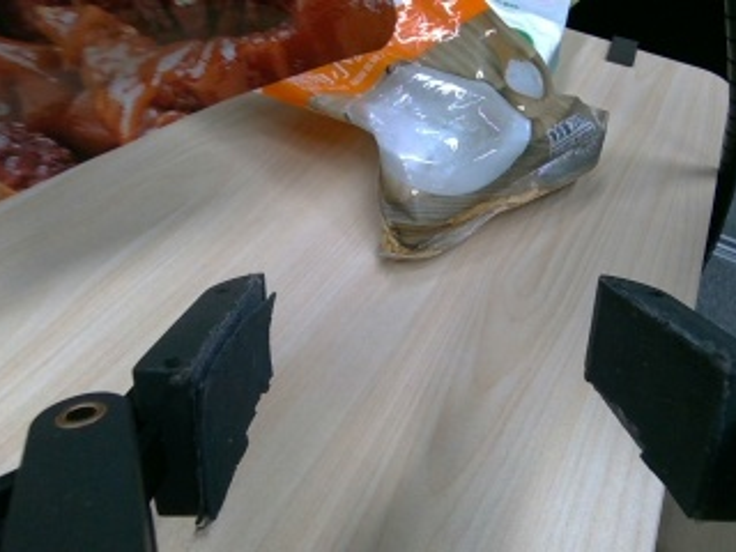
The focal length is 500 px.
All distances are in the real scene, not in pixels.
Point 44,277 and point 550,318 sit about eight inches from each other.
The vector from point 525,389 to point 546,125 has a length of five inches.
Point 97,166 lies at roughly ten inches from the camera.
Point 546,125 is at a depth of nine inches.
